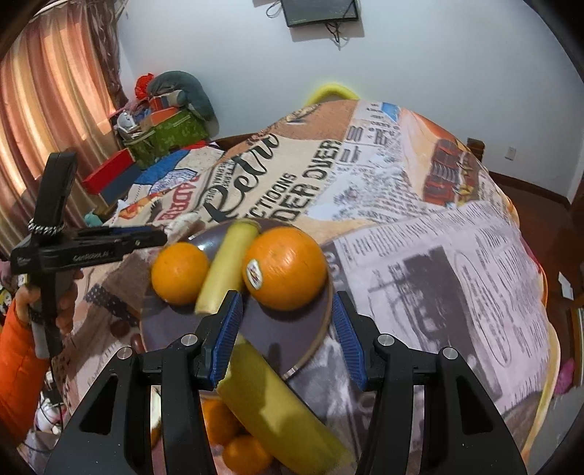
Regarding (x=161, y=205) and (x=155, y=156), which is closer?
(x=161, y=205)

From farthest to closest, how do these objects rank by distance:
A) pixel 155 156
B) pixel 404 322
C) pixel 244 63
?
pixel 155 156 → pixel 244 63 → pixel 404 322

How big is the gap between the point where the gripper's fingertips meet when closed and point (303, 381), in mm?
68

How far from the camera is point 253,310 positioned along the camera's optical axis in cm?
19.8

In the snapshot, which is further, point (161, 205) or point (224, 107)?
point (224, 107)

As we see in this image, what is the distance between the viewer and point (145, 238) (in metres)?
0.195

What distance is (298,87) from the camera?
115.7 centimetres

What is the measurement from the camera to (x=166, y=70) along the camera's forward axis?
120.9 centimetres

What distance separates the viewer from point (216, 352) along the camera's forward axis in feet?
0.241

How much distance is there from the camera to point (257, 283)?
16.2 cm

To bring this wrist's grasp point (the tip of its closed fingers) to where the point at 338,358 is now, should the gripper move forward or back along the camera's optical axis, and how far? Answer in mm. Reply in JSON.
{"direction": "forward", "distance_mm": 21}

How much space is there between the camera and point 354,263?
8.10 inches

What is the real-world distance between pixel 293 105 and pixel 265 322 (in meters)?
1.435

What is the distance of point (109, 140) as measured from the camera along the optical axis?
4.056 ft

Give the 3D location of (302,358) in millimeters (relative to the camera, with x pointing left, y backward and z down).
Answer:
(-12, -147, 83)

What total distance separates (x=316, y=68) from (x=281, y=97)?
0.307 meters

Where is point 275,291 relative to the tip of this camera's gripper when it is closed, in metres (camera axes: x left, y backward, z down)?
(0.008, -0.030, -0.002)

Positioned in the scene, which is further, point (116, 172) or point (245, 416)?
point (116, 172)

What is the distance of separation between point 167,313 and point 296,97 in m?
1.419

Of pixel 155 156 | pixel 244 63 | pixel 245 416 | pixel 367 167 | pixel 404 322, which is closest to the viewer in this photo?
pixel 245 416

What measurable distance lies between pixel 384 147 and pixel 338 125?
12.1 centimetres

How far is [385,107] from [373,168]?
0.886 ft

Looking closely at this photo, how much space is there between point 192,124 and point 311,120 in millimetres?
1343

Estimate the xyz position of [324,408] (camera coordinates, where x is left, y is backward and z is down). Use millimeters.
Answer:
(-27, -125, 115)

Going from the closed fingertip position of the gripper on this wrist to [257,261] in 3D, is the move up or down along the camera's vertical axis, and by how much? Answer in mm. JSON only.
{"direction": "up", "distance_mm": 22}

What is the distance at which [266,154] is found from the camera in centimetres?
42.3

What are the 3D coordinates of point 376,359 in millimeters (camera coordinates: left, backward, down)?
(-32, -68, 42)
